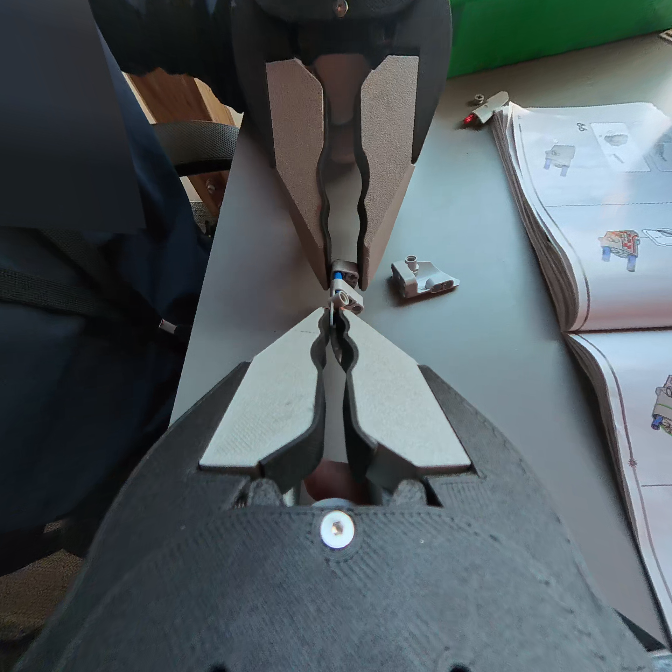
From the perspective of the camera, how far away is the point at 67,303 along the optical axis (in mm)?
172

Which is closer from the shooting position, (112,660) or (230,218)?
(112,660)

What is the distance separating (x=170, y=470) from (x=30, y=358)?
16.1 centimetres

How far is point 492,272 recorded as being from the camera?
18.3 centimetres

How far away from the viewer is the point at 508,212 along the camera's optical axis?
199 mm

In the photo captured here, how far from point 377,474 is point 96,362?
20.6 centimetres

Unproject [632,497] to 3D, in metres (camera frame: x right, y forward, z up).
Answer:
(0.137, 0.130, -0.074)

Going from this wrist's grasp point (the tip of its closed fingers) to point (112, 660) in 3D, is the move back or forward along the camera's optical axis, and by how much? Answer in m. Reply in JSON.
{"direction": "back", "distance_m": 0.116}

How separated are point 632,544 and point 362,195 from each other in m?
0.205

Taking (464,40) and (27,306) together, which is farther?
(464,40)

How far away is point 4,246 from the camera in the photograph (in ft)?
0.486

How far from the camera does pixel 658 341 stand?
150 mm

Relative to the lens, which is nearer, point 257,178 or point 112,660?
point 112,660

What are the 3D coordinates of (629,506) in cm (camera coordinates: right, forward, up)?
(13.5, 13.0, -7.9)

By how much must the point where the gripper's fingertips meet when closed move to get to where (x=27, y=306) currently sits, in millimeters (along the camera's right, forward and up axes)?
(-170, 3, 2)

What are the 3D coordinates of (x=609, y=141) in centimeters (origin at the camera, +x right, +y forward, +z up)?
(20.6, 21.3, 14.6)

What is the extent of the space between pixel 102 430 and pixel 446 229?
276 millimetres

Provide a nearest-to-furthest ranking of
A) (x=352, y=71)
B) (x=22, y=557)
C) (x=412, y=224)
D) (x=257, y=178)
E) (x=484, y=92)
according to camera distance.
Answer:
(x=352, y=71)
(x=412, y=224)
(x=257, y=178)
(x=484, y=92)
(x=22, y=557)

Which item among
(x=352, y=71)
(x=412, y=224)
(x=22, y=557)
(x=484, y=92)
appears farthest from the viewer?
(x=22, y=557)

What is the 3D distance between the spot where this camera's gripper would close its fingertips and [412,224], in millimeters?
98

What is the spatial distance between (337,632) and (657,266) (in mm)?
221

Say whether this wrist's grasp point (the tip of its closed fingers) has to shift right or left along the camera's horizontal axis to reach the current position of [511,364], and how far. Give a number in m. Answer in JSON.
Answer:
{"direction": "right", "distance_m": 0.100}

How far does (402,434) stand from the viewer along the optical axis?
72 millimetres

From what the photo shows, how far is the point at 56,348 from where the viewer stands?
16.7 centimetres

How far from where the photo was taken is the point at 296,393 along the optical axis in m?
0.083

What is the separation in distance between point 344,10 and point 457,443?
16.7 centimetres

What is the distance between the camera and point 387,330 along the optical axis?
17.3cm
